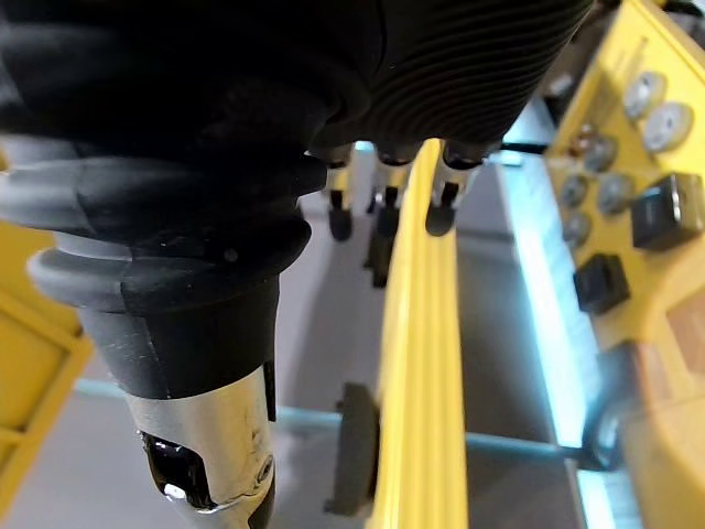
Report the depth value at the point at (x=388, y=86). (in inches) Just the number.
Answer: 2.8
From the point at (x=440, y=76), how far is the point at (x=388, y=86), in inches? Just the number.
Answer: 0.4
Is it the point at (x=230, y=388) or the point at (x=62, y=215) that's farther from the camera?
Answer: point at (x=230, y=388)
What's the distance to the point at (x=216, y=401) from the camera position, in inches? Just the number.
Answer: 2.8
What distance separates the point at (x=62, y=215) from the point at (x=230, y=388), in inches? Just the number.
Answer: 1.7
